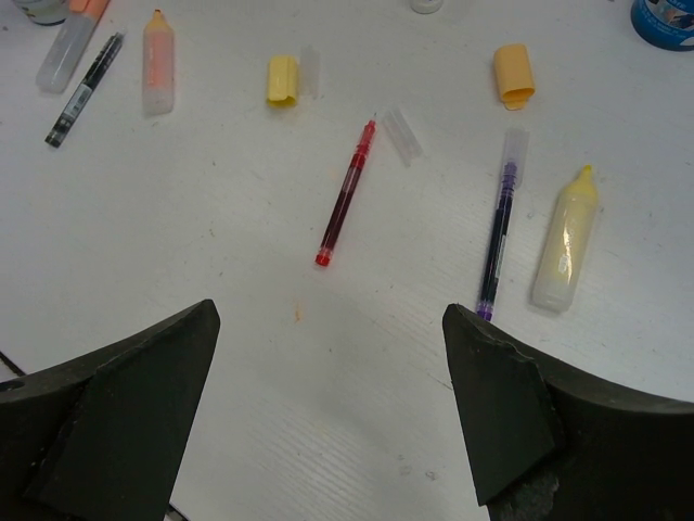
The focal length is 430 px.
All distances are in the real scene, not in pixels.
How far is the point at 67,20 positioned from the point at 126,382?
16.41 inches

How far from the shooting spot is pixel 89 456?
0.078m

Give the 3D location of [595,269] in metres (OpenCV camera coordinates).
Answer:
(0.162, 0.002, 0.275)

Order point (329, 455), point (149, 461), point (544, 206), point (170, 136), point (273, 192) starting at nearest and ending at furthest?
point (149, 461) → point (329, 455) → point (544, 206) → point (273, 192) → point (170, 136)

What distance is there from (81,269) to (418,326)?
0.250 m

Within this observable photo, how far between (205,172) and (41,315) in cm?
15.9

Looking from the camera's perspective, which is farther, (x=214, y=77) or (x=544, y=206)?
(x=214, y=77)

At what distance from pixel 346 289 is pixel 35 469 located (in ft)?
0.755

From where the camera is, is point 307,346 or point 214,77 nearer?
point 307,346

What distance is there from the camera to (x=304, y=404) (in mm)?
272

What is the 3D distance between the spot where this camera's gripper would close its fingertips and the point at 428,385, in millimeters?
143

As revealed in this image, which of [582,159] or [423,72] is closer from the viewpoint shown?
[582,159]

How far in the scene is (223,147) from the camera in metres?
0.330

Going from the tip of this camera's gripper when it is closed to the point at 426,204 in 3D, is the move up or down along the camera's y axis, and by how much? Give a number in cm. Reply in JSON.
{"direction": "up", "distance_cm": 6.0}

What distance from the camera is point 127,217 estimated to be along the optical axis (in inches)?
12.72

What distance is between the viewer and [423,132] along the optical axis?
12.40 inches

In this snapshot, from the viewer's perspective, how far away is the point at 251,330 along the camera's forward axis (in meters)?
0.289

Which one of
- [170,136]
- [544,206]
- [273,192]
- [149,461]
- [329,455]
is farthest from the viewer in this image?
[170,136]

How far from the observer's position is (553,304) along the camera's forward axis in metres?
0.265

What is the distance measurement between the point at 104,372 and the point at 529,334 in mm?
248

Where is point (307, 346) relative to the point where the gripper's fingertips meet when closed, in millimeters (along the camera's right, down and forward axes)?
(-20, 36, 132)

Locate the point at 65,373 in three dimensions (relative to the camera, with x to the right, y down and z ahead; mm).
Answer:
(-56, 21, 84)

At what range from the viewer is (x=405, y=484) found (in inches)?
9.95

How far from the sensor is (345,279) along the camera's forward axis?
29.1cm

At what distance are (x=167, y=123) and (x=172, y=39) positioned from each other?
0.083 metres

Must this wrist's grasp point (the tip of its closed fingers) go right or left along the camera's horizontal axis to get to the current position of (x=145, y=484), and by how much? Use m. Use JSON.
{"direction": "left", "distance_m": 0.042}

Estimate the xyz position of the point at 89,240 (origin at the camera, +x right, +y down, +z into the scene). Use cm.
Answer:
(-19.7, -2.0, 32.1)
